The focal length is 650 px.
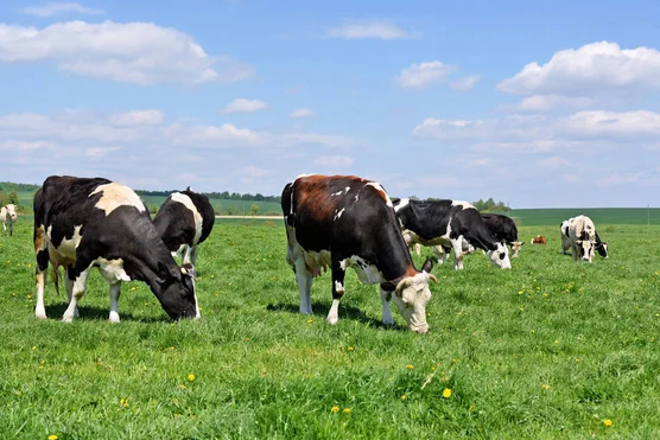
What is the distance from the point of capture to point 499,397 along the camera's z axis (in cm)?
618

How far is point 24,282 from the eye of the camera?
15.4 m

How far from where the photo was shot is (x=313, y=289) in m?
15.0

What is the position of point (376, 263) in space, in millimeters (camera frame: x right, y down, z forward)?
(784, 735, 10877)

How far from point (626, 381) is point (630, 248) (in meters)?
31.5

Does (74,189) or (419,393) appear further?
(74,189)

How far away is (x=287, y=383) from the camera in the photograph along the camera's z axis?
608cm

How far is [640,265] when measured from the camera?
70.1ft

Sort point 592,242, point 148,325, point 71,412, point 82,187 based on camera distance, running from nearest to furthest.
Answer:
point 71,412 → point 148,325 → point 82,187 → point 592,242

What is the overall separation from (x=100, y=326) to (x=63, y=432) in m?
5.20

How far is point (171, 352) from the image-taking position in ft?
27.2

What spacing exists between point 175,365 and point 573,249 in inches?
1013

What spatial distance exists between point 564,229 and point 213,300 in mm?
24153

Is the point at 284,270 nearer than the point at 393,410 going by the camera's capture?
No

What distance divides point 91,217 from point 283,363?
16.2 ft

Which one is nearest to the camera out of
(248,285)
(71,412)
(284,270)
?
(71,412)

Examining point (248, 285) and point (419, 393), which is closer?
point (419, 393)

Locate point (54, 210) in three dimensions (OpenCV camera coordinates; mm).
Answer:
(-4865, -167, 11443)

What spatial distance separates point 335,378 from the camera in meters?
6.11

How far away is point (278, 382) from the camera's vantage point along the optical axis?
6114 mm

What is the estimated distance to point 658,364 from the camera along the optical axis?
7.65 metres

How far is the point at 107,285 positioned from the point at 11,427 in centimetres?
1064

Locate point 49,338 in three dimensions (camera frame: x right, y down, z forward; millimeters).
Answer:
(-3869, 1636, 8945)
